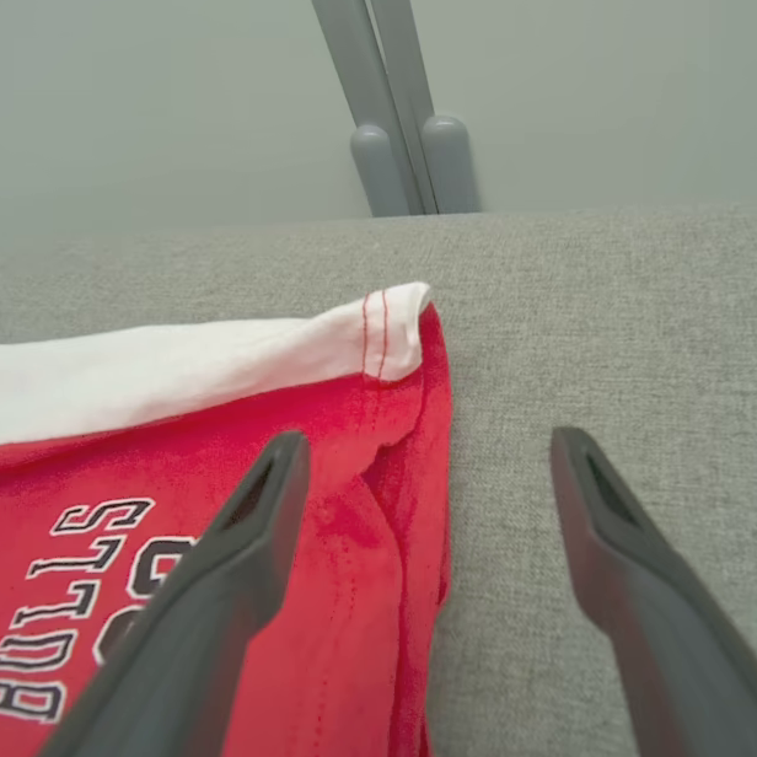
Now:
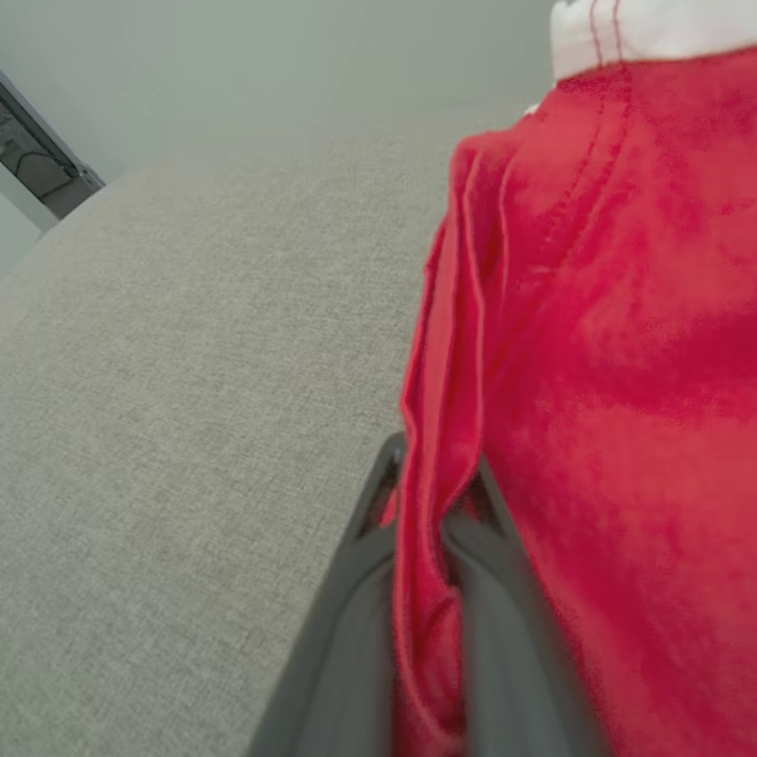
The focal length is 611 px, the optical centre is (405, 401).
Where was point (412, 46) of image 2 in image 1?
[96, 123]
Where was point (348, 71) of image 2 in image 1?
[33, 146]
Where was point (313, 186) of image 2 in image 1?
out of view
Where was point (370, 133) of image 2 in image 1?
out of view
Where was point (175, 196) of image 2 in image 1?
out of view
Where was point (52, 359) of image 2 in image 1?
out of view
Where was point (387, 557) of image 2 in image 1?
on the gripper
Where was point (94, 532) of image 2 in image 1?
out of view
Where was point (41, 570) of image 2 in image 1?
out of view
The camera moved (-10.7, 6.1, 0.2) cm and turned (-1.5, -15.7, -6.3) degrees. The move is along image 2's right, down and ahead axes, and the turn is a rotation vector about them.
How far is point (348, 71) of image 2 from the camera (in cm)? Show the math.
Same point in image 1: (33, 146)
Lens distortion: too large to triangulate
Estimated depth ≈ 68.2 cm
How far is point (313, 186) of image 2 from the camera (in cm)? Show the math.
Same point in image 1: out of view, so can't triangulate
Estimated depth ≈ 32.7 cm
